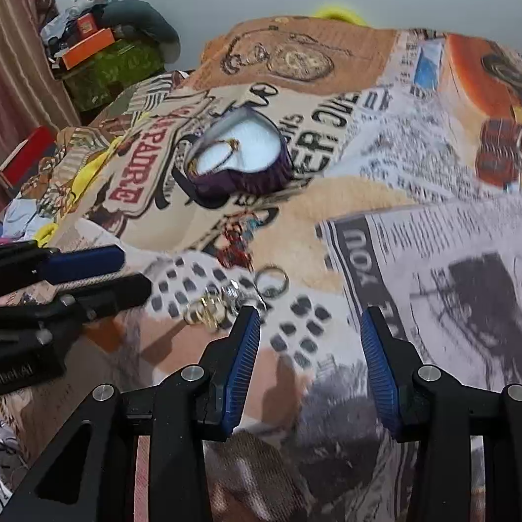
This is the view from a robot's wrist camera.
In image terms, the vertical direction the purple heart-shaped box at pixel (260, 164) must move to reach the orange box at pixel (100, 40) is up.
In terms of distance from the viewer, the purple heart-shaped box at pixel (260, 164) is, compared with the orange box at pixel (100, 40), closer.
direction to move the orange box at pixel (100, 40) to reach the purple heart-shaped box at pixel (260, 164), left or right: right
